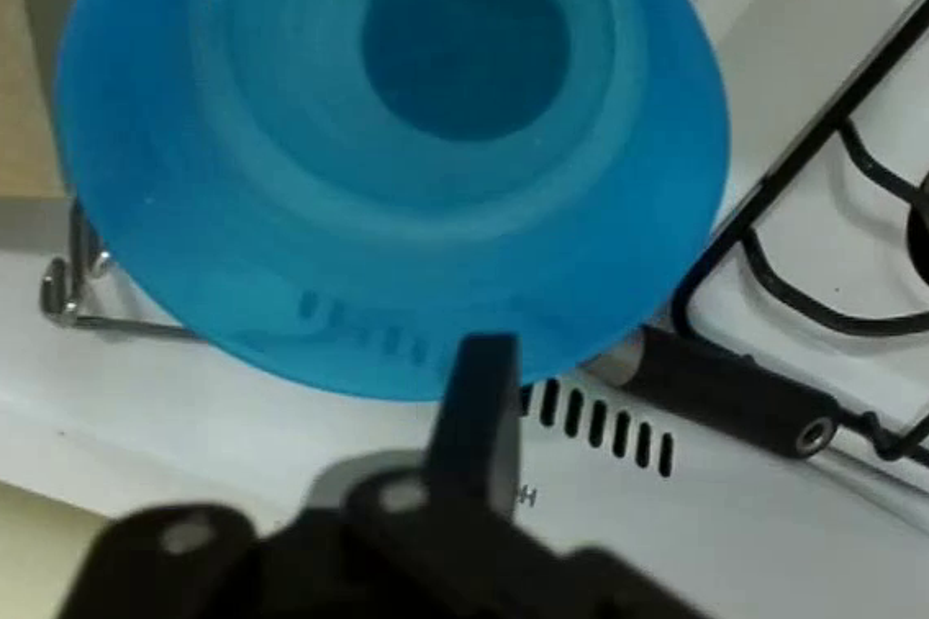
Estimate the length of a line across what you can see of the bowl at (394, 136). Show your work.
Physical span ≈ 11.6 cm
Edges: (67, 175), (711, 52)
Span in the image = sqrt((711 - 67)^2 + (175 - 52)^2) = 656 px
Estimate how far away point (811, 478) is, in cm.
50.5
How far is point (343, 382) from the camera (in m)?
0.25
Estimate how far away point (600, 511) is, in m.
0.44
